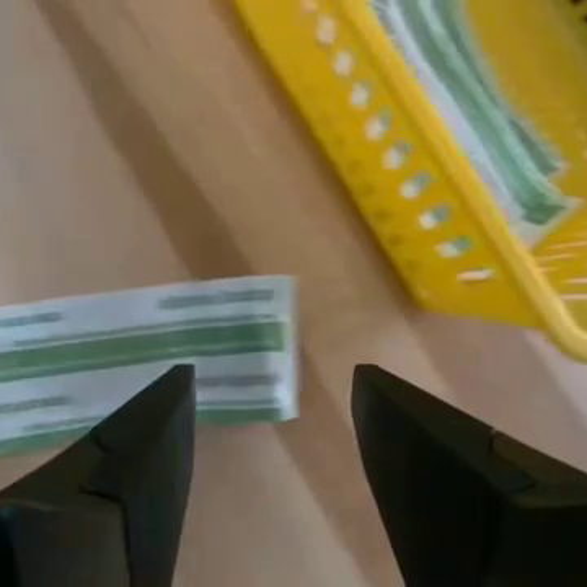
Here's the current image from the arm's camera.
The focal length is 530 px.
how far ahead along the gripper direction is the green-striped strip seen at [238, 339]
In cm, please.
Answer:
2.3
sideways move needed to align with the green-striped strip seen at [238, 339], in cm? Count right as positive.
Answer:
-0.9
